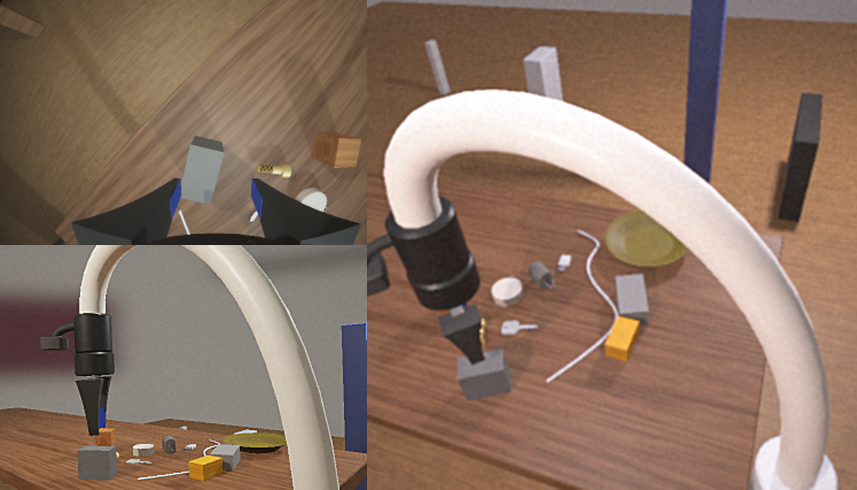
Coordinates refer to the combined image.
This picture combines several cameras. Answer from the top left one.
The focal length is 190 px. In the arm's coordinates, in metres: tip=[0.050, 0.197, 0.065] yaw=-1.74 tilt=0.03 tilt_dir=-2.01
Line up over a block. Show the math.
Block: pixel (202, 169)
Going straight down, the gripper lands at: (215, 176)
Offset right in the picture ≈ -0.013 m
Offset up in the picture ≈ 0.007 m
Picture right, in the arm's axes = (cos(yaw), sin(yaw)) = (cos(-1.74), sin(-1.74)) = (-0.168, -0.986)
Picture up, in the arm's axes = (-sin(yaw), cos(yaw)) = (0.986, -0.168)
Move = offset right × picture right + offset up × picture up = -0.013 × (-0.168, -0.986) + 0.007 × (0.986, -0.168) = (0.009, 0.012) m
Target = tip + move = (0.050, 0.197) + (0.009, 0.012) = (0.059, 0.209) m
Length of the move = √(0.009² + 0.012²) = 0.015 m
Lined up to begin with (within 0.02 m)? 0.015 < 0.02, so yes
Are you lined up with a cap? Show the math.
Cap: pixel (313, 198)
Going straight down, the gripper lands at: (215, 176)
Offset right in the picture ≈ 0.140 m
Offset up in the picture ≈ -0.061 m
Picture right, in the arm's axes = (cos(yaw), sin(yaw)) = (cos(-1.74), sin(-1.74)) = (-0.168, -0.986)
Picture up, in the arm's axes = (-sin(yaw), cos(yaw)) = (0.986, -0.168)
Move = offset right × picture right + offset up × picture up = 0.140 × (-0.168, -0.986) + (-0.061) × (0.986, -0.168) = (-0.084, -0.128) m
Target = tip + move = (0.050, 0.197) + (-0.084, -0.128) = (-0.034, 0.069) m
Length of the move = √((-0.084)² + (-0.128)²) = 0.153 m
Lined up (within 0.02 m)? 0.153 ≥ 0.02, so no
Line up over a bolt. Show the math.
Bolt: pixel (274, 169)
Going straight down, the gripper lands at: (215, 176)
Offset right in the picture ≈ 0.076 m
Offset up in the picture ≈ -0.010 m, after correcting for the viewing angle (in raw pixels, the point is above the landing spot)
Picture right, in the arm's axes = (cos(yaw), sin(yaw)) = (cos(-1.74), sin(-1.74)) = (-0.168, -0.986)
Picture up, in the arm's axes = (-sin(yaw), cos(yaw)) = (0.986, -0.168)
Move = offset right × picture right + offset up × picture up = 0.076 × (-0.168, -0.986) + (-0.010) × (0.986, -0.168) = (-0.023, -0.073) m
Target = tip + move = (0.050, 0.197) + (-0.023, -0.073) = (0.027, 0.124) m
Length of the move = √((-0.023)² + (-0.073)²) = 0.077 m
Lined up to begin with (within 0.02 m)? 0.077 ≥ 0.02, so no
